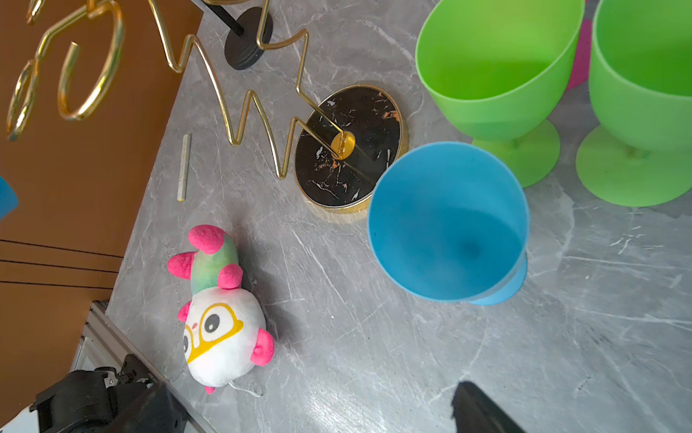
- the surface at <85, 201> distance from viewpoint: 62.2 cm.
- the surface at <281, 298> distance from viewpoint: 42.3 cm.
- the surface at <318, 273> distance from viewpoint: 40.4 cm.
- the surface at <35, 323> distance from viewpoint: 59.3 cm.
